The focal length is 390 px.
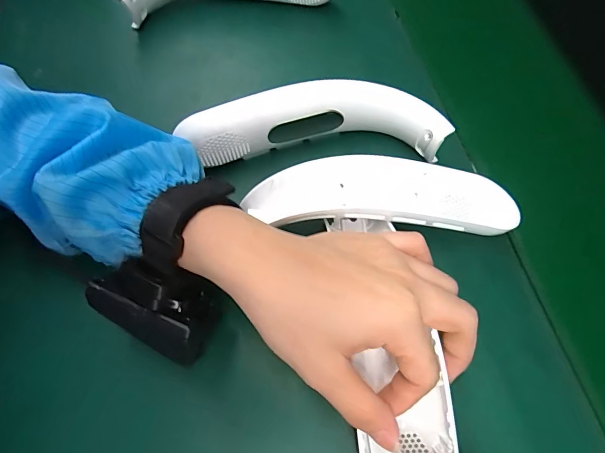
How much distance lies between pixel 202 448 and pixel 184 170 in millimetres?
188

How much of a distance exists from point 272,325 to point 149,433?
0.15 m

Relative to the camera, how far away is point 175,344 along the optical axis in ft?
0.69

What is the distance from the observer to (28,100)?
0.775 ft

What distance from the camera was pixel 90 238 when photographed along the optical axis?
0.663 feet

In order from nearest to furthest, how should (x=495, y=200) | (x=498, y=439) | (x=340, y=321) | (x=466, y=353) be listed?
(x=340, y=321), (x=466, y=353), (x=498, y=439), (x=495, y=200)

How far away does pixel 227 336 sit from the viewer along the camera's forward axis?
0.888 feet

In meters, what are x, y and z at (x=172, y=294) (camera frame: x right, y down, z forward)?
(-0.068, 0.035, 0.203)

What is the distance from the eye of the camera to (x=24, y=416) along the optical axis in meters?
0.26

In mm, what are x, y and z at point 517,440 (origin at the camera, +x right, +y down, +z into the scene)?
(135, 135, 244)

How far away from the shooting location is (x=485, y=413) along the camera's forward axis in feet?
0.82

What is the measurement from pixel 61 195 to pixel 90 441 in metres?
0.18

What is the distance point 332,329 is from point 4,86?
0.766 feet

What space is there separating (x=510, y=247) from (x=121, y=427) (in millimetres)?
298

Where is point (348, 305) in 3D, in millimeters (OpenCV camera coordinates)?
(21, 36, 176)

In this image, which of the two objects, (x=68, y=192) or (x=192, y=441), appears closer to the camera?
(x=68, y=192)

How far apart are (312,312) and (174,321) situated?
0.08 metres

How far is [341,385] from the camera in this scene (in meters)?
0.18

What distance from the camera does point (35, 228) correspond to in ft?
0.77

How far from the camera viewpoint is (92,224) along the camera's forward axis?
202 mm

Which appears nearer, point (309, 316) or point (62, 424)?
point (309, 316)

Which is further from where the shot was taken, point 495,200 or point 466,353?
point 495,200

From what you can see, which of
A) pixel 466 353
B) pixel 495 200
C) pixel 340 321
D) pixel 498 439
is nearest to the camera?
pixel 340 321
